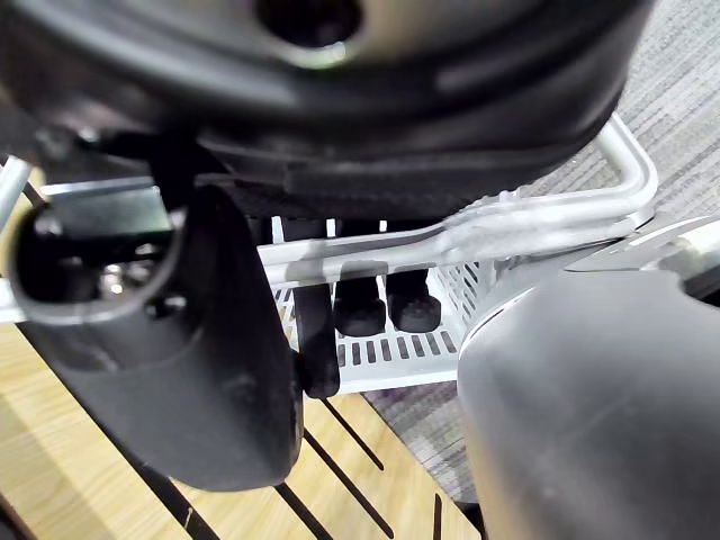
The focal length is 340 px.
Please give distance of the spot at (682, 394) from the spot at (368, 520). (Unit: inches) Use a full sentence.
The vector from the spot at (682, 394) to the spot at (368, 520) has a length of 15 in.
Ranking the spot at (592, 293) and the spot at (682, 394) by distance from the camera, which comes out farther? Use a full sentence.
Of the spot at (592, 293) and the spot at (682, 394), the one with the larger depth is the spot at (592, 293).
Roughly how far is the spot at (144, 75) from the spot at (592, 293) in the actual scene, in inches? Reply in plain English.
Straight-line distance, the spot at (144, 75) to the spot at (592, 293): 4 in.
